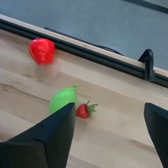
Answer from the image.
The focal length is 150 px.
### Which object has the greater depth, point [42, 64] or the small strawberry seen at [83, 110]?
point [42, 64]

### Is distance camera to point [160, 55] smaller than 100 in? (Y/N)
Y

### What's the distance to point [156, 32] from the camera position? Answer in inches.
52.6 in

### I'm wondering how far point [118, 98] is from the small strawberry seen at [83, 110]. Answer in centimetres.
9.1 cm

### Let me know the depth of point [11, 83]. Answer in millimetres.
378 mm

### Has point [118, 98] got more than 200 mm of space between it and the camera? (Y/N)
Y

